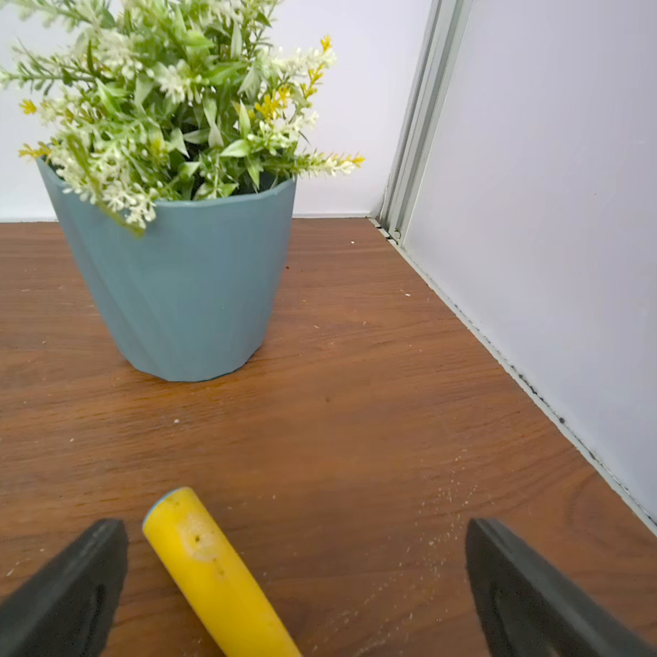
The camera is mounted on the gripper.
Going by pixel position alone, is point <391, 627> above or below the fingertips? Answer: below
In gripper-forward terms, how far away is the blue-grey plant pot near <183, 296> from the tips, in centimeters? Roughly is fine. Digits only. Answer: 12
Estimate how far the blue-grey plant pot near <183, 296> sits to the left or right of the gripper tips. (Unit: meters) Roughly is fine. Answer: 0.05 to the left
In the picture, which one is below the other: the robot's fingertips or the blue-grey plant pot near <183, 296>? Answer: the robot's fingertips
